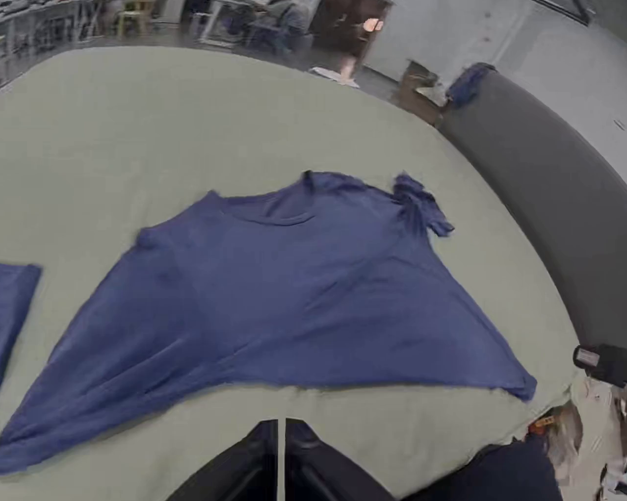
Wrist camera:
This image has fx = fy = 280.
proximity winner the surface at (233,254) vs the surface at (265,382) = surface at (265,382)
the surface at (459,445) depth (meters) = 0.28
farther from lens, the surface at (366,455) or the surface at (343,219) = surface at (343,219)
camera proximity the surface at (271,127) vs the surface at (407,360) = surface at (407,360)
